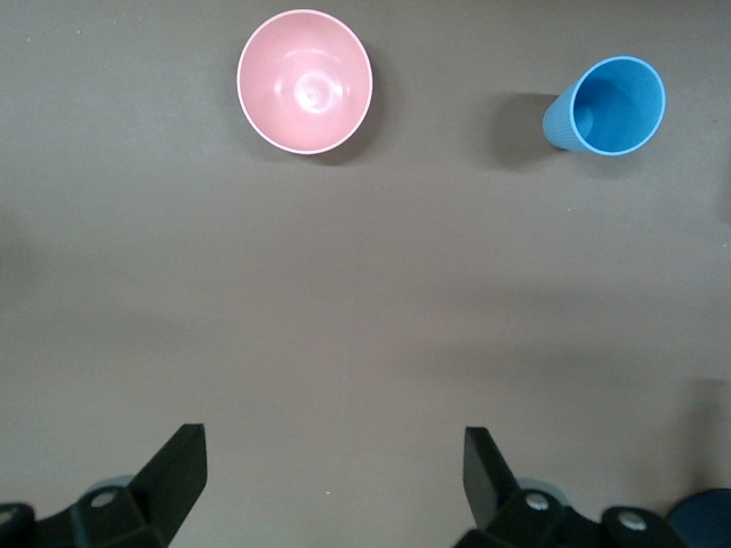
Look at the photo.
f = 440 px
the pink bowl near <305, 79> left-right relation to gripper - left
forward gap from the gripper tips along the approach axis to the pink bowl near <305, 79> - 0.341 meters
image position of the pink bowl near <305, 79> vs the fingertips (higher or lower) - higher
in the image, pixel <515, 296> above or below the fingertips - above
